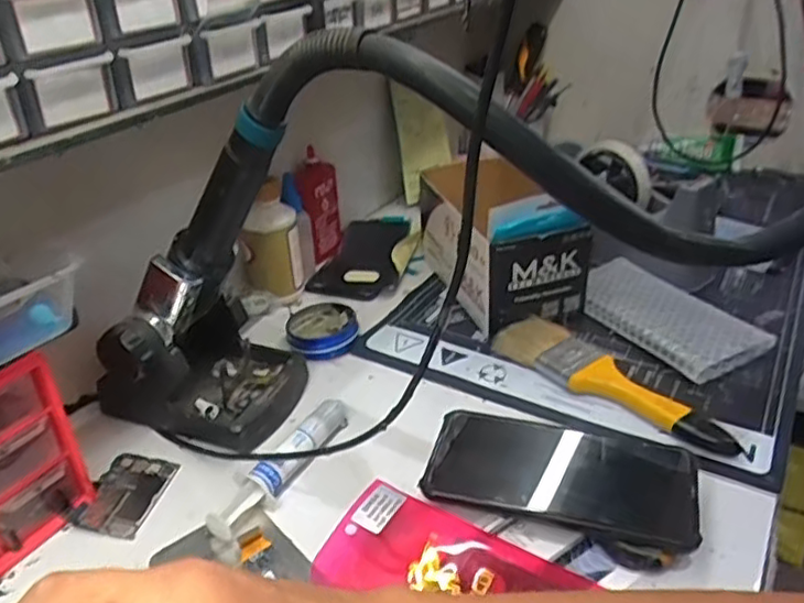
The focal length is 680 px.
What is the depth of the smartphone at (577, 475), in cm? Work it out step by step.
Edge pixels: (433, 447), (699, 509)
Real size parallel to the image plane ~ 17.6 cm
Size in the image = sqrt((699 - 433)**2 + (509 - 447)**2) = 273 px
Depth = focal length * real size / size in the image = 680 * 17.6 / 273 = 43.8 cm
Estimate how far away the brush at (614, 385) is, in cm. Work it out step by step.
Edge pixels: (504, 327), (744, 450)
Real size parallel to the image plane ~ 21.2 cm
Size in the image = sqrt((744 - 504)**2 + (450 - 327)**2) = 270 px
Depth = focal length * real size / size in the image = 680 * 21.2 / 270 = 53.4 cm
